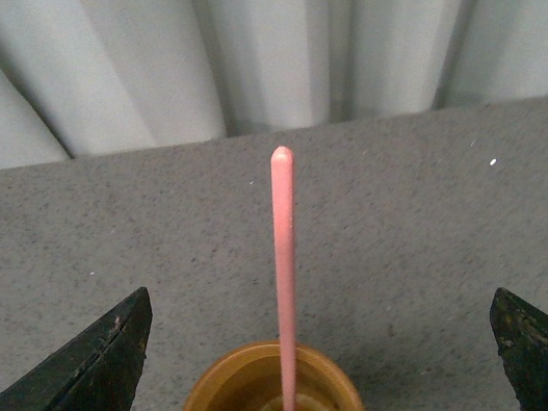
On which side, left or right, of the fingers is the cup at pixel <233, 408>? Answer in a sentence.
To center on the cup at pixel <233, 408>, the arm must translate left.

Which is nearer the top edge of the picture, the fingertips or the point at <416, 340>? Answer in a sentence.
The fingertips are nearer the top of the picture than the point at <416, 340>.

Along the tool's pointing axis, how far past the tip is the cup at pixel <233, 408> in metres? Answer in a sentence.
The along-axis distance from the fingertips to the cup at pixel <233, 408> works out to 0.051 m.

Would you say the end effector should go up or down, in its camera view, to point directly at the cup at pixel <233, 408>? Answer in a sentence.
The gripper, to aim squarely at the cup at pixel <233, 408>, must move in the image down.

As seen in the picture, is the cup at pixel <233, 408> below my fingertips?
Yes.

